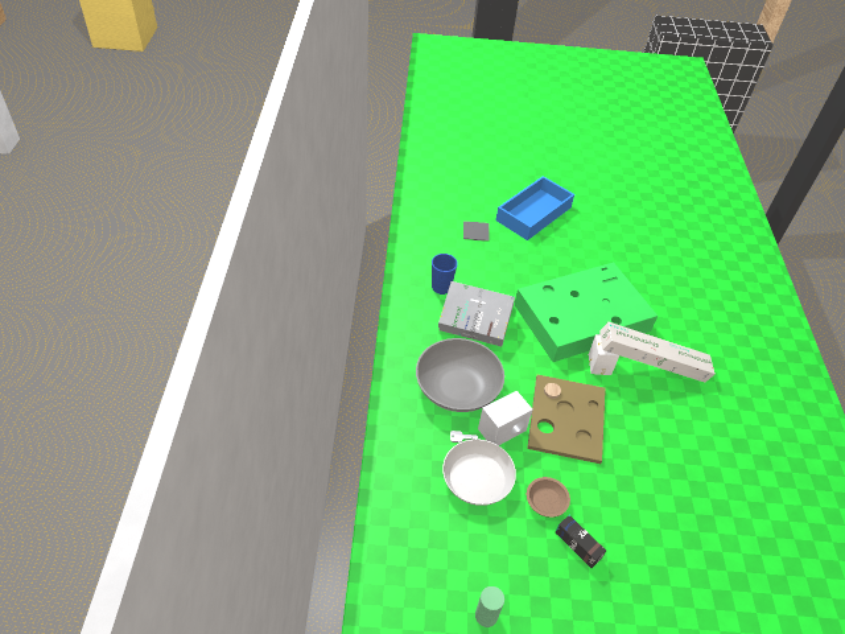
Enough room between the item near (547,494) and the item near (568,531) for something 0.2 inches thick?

yes

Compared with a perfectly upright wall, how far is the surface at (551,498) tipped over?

89 deg

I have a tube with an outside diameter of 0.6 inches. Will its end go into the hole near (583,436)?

yes

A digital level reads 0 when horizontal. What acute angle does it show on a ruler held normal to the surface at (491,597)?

90 deg

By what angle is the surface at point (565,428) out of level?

0 deg

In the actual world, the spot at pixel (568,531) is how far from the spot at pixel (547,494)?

3.1 inches

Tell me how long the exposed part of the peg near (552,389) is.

0.3 inches

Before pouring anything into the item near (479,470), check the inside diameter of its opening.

4.3 inches

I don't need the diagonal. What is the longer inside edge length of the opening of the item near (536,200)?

5.8 inches

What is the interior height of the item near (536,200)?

1.3 inches

